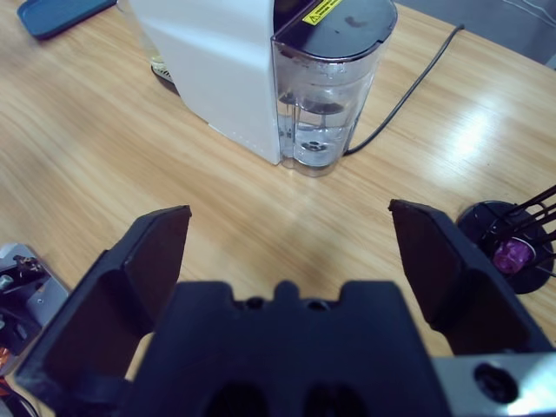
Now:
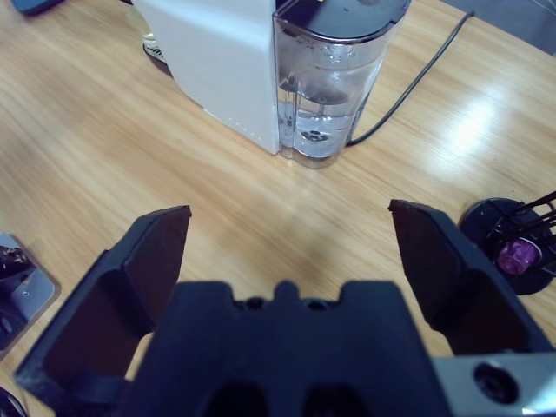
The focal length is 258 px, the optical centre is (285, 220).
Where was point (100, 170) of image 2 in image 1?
[111, 183]
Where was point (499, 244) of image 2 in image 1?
[494, 244]
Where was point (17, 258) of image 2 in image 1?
[33, 267]
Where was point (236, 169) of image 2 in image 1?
[240, 180]
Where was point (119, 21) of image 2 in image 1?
[128, 44]
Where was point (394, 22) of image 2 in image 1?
[381, 41]
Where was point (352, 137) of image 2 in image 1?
[349, 147]
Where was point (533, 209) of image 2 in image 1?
[527, 210]
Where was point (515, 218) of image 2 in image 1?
[509, 219]
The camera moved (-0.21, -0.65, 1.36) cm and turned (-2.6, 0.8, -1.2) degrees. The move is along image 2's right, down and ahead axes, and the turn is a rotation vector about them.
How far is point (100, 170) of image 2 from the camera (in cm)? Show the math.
Same point in image 1: (111, 183)
Lens distortion: small
Corrected for the turn = (111, 183) rotated by (2.6, -0.8, 1.2) degrees = (105, 167)
Shift in x = 105 − 100 = 5 px, too small to triangulate
Depth by eye ≈ 32.5 cm
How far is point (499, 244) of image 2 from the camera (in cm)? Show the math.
Same point in image 1: (494, 244)
Lens distortion: small
Corrected for the turn = (494, 244) rotated by (2.6, -0.8, 1.2) degrees = (487, 236)
Shift in x = 487 − 499 = -12 px
Pixels from centre = 487 − 285 = 202 px
Depth = (focal length × move right − pixels from centre × move ahead) / shift = (258 × (-0.21) − 202 × 1.36) / (-12) = (-54.18 − 274.72) / (-12) = -328.9 / (-12) = 27.4 cm
